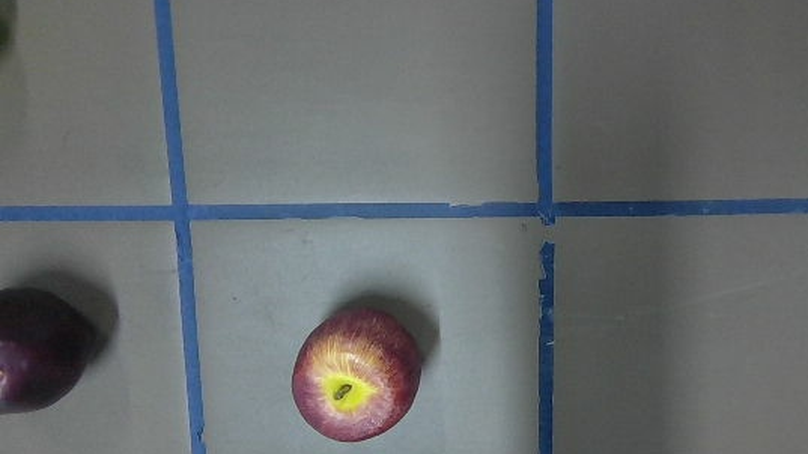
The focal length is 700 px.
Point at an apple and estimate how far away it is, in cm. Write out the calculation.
Position in the image: (355, 378)
Edges: (308, 422), (403, 328)
Apparent span = sqrt((403 - 308)^2 + (422 - 328)^2) = 134 px
Actual span: about 8.1 cm
Distance from the camera = focal length * actual span / apparent span = 700 * 8.1 / 134 = 42.3 cm
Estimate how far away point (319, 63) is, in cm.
44.2
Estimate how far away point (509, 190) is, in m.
0.46
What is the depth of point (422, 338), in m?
0.47
